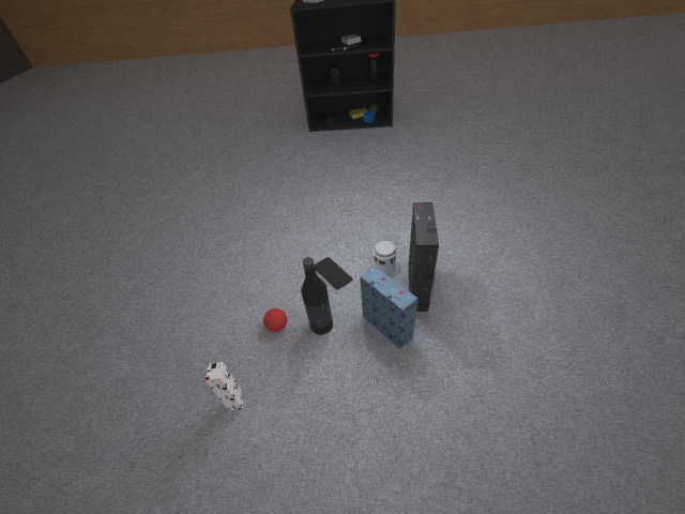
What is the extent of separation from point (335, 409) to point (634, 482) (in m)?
0.70

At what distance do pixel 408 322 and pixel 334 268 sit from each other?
41.3 cm

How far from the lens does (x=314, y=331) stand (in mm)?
1106

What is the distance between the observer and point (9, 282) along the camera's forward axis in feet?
4.60

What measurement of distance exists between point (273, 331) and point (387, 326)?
0.36 metres

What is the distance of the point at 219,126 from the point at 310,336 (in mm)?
1800

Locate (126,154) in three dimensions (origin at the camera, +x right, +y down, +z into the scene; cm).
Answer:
(-133.0, -63.0, 213.1)

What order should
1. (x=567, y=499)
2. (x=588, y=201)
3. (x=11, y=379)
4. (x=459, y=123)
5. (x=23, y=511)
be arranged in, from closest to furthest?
(x=567, y=499) < (x=23, y=511) < (x=11, y=379) < (x=588, y=201) < (x=459, y=123)

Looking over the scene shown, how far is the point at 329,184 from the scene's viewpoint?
1716 millimetres

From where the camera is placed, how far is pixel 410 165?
1.78 m

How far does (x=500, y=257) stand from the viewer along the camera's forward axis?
1282 millimetres

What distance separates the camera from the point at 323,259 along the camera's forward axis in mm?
1337

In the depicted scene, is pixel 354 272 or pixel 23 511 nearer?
pixel 23 511

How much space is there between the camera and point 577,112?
2.04 metres

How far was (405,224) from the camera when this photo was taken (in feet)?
4.78

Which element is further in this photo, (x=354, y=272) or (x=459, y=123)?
(x=459, y=123)

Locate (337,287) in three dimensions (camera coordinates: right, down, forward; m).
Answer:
(-0.017, 0.109, 1.232)

